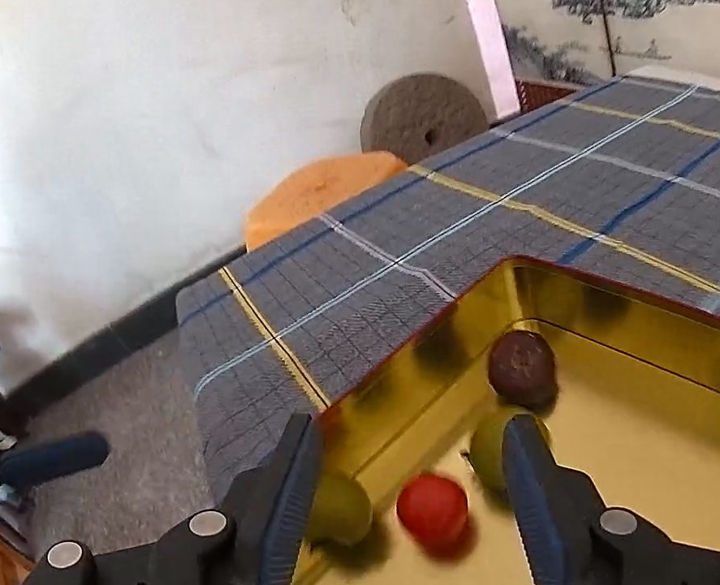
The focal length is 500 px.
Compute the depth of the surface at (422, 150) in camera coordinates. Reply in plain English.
I'd say 1.644 m.

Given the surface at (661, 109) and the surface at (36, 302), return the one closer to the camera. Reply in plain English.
It looks like the surface at (661, 109) is nearer.

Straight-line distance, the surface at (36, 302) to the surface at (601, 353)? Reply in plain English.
Looks like 1.765 m.

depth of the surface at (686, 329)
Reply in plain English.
Looks like 0.192 m.

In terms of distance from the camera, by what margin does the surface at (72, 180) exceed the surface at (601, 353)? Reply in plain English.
by 1.124 m

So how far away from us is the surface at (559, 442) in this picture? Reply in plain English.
The surface at (559, 442) sits about 0.214 m away.

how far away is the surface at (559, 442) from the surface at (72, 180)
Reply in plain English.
Close to 1.589 m.

